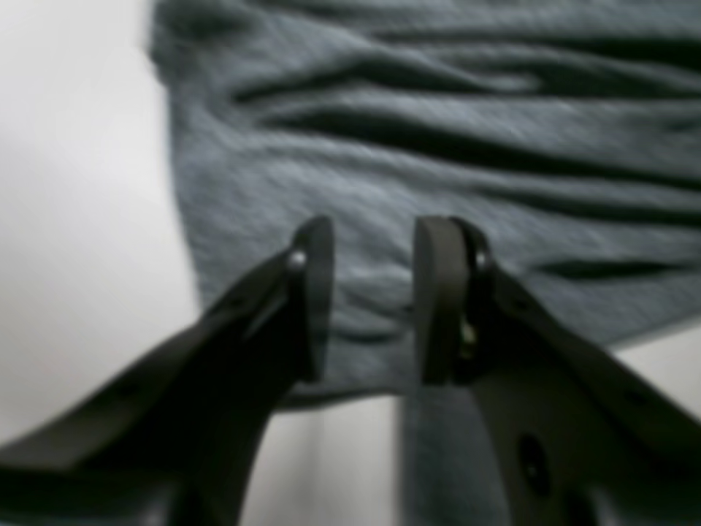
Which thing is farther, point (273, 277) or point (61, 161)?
point (61, 161)

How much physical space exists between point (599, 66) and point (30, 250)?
28.6cm

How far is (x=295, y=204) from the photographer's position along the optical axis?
184 millimetres

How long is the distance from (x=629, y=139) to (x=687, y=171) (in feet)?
0.106

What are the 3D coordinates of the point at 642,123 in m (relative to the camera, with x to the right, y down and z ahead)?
(0.148, -0.071, 0.190)

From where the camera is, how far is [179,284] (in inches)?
6.88

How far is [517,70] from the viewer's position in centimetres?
20.1

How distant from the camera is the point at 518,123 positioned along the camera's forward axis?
18.6 centimetres

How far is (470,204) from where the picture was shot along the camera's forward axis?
18.5cm

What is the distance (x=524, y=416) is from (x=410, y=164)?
0.136m

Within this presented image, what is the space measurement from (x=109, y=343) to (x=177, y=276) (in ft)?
0.123

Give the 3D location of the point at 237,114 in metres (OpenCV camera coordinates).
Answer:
(-0.054, -0.072, 0.197)

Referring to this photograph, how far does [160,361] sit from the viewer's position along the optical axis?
0.222ft

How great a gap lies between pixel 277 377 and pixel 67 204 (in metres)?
0.155

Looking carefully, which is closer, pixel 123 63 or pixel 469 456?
pixel 469 456

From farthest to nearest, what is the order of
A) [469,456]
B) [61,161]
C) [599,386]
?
[61,161] > [469,456] > [599,386]

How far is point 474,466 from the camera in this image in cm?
14.5

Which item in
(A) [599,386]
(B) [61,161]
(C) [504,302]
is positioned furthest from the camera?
(B) [61,161]

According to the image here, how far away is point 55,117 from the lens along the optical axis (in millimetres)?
203

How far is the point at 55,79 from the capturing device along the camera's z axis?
209 mm

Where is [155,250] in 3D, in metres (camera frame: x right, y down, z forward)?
(-0.085, -0.005, 0.180)

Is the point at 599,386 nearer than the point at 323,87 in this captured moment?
Yes

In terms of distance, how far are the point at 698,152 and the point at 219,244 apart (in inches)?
9.34
